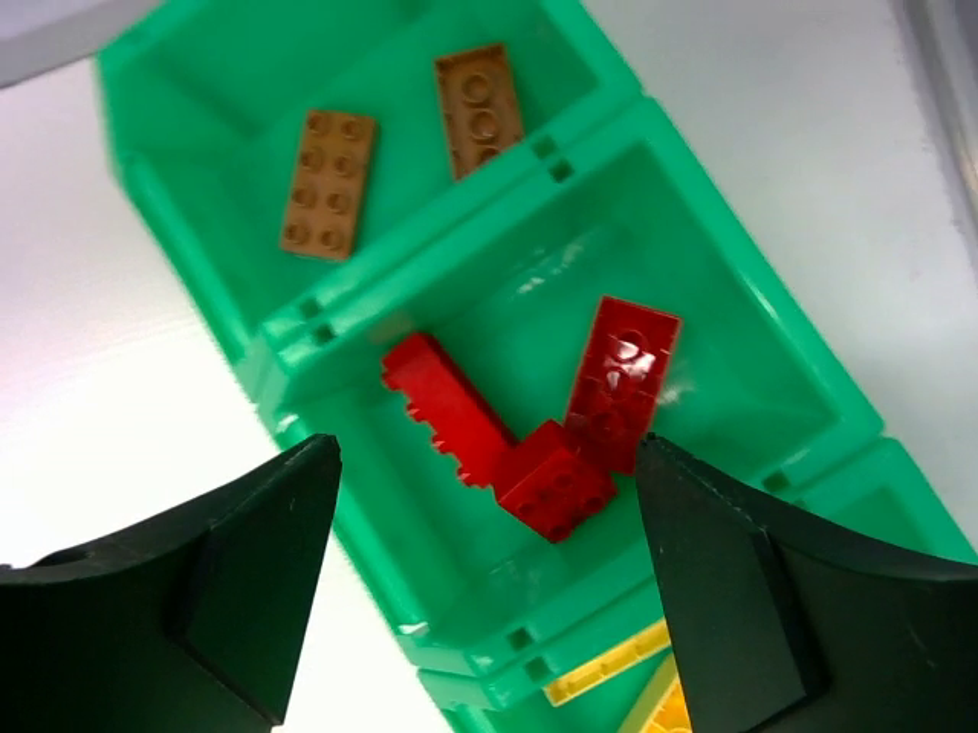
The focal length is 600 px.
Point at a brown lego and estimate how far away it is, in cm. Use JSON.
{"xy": [338, 138], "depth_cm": 25.7}
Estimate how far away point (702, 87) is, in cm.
25.3
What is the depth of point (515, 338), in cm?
25.2
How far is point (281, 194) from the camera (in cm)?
26.7
